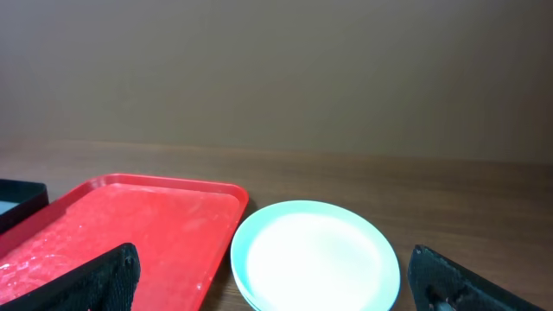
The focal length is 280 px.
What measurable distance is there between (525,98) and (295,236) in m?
0.518

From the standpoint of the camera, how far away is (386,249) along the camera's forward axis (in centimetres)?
32.1

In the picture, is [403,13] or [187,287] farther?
[403,13]

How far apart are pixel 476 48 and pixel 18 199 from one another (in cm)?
81.5

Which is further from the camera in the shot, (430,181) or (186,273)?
(430,181)

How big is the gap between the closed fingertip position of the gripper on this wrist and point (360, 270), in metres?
0.257

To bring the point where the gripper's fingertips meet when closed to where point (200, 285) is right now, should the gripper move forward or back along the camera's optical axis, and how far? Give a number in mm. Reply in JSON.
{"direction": "forward", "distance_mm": 206}

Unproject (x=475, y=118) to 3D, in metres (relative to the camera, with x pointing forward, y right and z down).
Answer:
(0.548, 0.398, -0.070)

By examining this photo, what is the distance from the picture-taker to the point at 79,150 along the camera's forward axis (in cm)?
64.3

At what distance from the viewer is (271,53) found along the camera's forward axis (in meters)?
0.555

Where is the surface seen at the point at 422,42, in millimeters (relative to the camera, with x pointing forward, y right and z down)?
(507, 270, -204)

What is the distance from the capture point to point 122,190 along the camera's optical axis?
47.6cm

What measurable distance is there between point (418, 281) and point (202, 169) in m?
0.499

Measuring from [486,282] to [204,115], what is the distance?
61.8 centimetres

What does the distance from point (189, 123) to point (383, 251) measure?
0.495m

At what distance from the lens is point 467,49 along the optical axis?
0.501 metres

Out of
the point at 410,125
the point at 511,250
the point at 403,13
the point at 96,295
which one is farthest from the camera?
the point at 410,125

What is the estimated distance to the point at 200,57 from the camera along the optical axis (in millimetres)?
581

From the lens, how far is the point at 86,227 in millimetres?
390

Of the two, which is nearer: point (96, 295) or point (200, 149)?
point (96, 295)

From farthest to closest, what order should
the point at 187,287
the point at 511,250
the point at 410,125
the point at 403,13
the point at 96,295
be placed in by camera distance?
the point at 410,125 → the point at 403,13 → the point at 511,250 → the point at 187,287 → the point at 96,295

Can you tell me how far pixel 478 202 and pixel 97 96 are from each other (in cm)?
80.6

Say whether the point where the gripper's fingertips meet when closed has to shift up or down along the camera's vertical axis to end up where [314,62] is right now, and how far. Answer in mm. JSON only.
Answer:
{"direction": "up", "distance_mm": 215}

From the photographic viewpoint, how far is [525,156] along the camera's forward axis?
0.563 metres

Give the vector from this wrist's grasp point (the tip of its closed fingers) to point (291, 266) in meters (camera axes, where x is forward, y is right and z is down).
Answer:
(0.221, 0.020, 0.092)

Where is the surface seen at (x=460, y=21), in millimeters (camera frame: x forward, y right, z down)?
(484, 326, -233)

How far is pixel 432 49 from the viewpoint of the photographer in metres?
0.509
